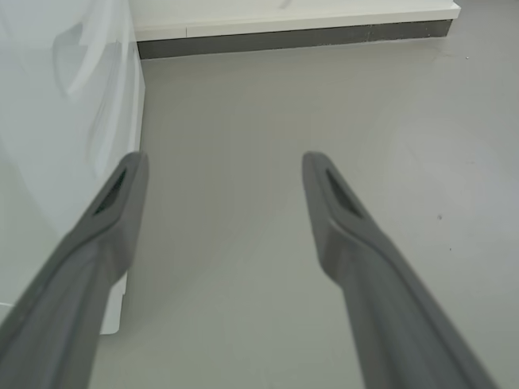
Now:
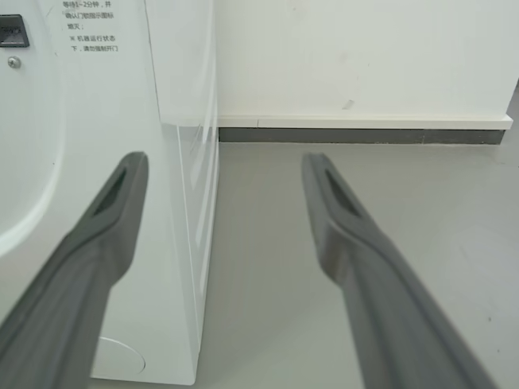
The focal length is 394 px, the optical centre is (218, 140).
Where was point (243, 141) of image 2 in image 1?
[170, 56]
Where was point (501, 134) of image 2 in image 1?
[448, 25]
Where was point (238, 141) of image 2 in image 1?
[164, 56]
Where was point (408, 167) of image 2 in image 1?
[353, 68]
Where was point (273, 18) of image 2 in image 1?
out of view
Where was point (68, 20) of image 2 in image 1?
out of view
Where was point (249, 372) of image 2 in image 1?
[183, 309]
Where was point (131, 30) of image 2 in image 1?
out of view
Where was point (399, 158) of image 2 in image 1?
[343, 60]
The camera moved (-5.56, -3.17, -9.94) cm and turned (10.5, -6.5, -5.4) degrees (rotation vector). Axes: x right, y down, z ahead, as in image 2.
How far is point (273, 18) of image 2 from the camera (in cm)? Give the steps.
Match in image 1: out of view, so can't triangulate
Estimated depth ≈ 83.5 cm
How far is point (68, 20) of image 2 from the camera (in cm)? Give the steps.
Match in image 1: out of view, so can't triangulate
Estimated depth ≈ 23.8 cm
